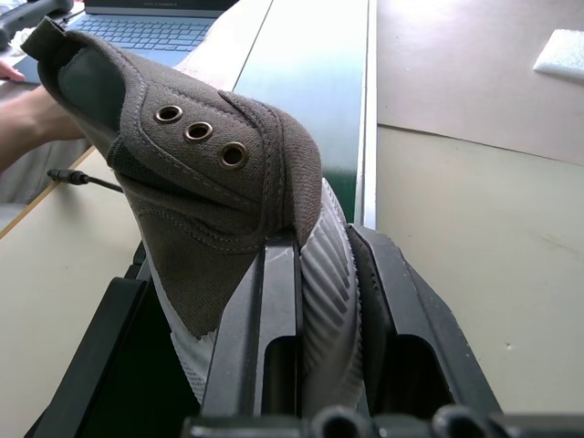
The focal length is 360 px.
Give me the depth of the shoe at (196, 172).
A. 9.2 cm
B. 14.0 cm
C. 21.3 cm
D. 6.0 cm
A
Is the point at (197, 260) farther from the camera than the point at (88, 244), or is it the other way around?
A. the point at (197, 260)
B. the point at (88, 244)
B
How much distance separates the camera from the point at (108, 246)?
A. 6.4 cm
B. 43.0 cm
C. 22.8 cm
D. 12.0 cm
C
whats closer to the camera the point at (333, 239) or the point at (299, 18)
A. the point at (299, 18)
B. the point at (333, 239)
B
